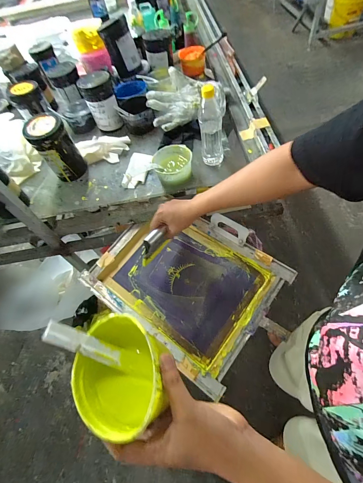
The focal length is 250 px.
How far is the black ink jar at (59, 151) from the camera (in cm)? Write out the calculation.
Edge pixels: (37, 115), (74, 181)
Real span ≈ 24.1 cm
Span in the image = √((74 − 37)² + (181 − 115)²) = 76 px
Depth = focal length × real span ÷ span in the image = 250 × 24.1 ÷ 76 = 79.3 cm
